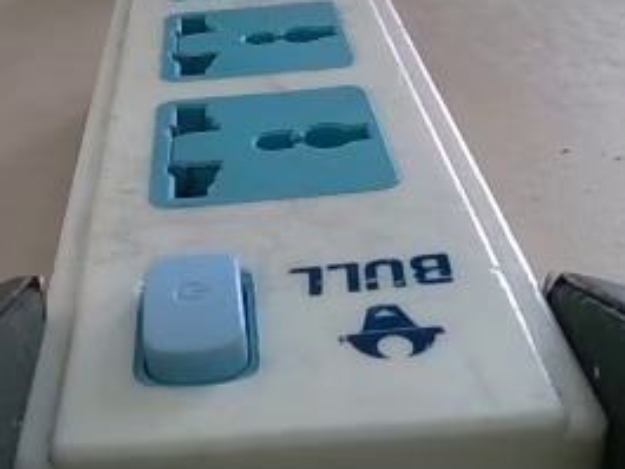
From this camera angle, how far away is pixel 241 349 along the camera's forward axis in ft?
0.301

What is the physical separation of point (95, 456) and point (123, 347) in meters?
0.015

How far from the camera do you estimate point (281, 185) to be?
0.125 metres

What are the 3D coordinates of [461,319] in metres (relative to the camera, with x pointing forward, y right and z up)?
(0.099, 0.015, -0.009)

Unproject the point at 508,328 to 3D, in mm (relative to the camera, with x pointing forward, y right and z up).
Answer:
(98, 20, -10)

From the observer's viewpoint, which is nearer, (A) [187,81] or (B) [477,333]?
(B) [477,333]

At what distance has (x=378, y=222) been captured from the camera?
11.6 centimetres

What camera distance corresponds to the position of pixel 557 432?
0.086m

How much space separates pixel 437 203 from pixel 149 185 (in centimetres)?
3.8

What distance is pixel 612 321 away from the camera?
0.092 meters

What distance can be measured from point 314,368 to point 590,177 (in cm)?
10.3

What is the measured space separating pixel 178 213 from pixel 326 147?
0.031 meters

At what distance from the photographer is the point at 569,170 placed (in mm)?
182

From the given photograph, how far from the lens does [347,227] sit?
0.116 meters

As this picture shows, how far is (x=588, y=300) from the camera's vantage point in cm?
9.7

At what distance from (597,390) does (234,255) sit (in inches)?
1.57

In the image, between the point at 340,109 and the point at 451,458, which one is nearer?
the point at 451,458

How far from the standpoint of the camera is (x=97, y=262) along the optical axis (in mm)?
112

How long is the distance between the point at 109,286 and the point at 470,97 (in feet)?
0.410

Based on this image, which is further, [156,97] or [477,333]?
[156,97]

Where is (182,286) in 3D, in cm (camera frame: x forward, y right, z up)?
(9.9, -1.4, -0.6)
